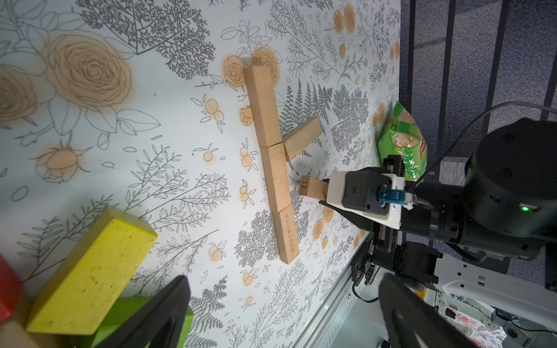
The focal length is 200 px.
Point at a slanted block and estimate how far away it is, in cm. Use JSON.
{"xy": [300, 138], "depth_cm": 24.9}
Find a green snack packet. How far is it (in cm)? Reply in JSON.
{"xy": [401, 144], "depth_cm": 42.6}
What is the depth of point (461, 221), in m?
0.192
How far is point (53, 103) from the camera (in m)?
0.112
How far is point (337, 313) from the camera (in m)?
0.412
